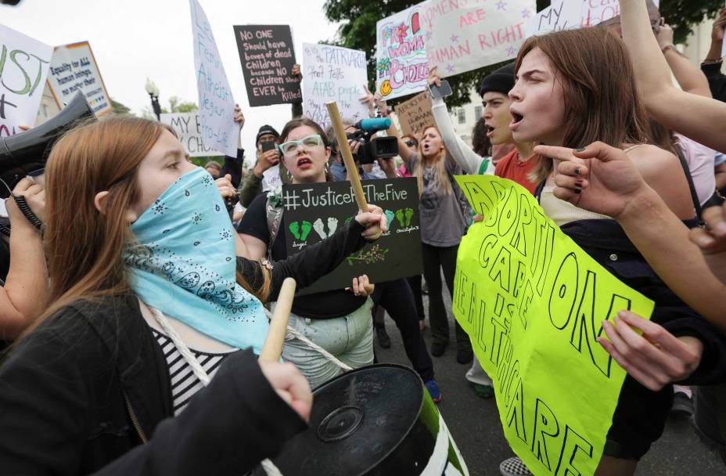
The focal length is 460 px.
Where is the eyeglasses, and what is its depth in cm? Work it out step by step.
Position in the image: (303, 142)
Edge pixels: (280, 150), (321, 138)
Span in pixels = √((321 − 280)² + (150 − 138)²) = 43 px
True span ≈ 14.7 cm
Depth = focal length × true span / span in pixels = 460 × 14.7 / 43 = 157.3 cm
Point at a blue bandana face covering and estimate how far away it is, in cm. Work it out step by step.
Position in the image: (195, 263)
Edge pixels: (162, 194), (234, 346)
Span in pixels = √((234 − 162)² + (346 − 194)²) = 168 px
True span ≈ 28.7 cm
Depth = focal length × true span / span in pixels = 460 × 28.7 / 168 = 78.6 cm
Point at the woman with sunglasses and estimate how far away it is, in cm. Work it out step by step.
Position in the image: (324, 308)
Edge pixels: (286, 124), (333, 376)
Span in pixels = √((333 − 286)² + (376 − 124)²) = 256 px
True span ≈ 81.4 cm
Depth = focal length × true span / span in pixels = 460 × 81.4 / 256 = 146.3 cm
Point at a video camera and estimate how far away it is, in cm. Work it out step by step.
Position in the image: (373, 144)
Edge pixels: (361, 119), (382, 157)
Span in pixels = √((382 − 361)² + (157 − 119)²) = 43 px
True span ≈ 16.1 cm
Depth = focal length × true span / span in pixels = 460 × 16.1 / 43 = 172.2 cm
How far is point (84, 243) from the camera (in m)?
0.76
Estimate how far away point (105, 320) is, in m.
0.67
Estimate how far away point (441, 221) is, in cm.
219.5
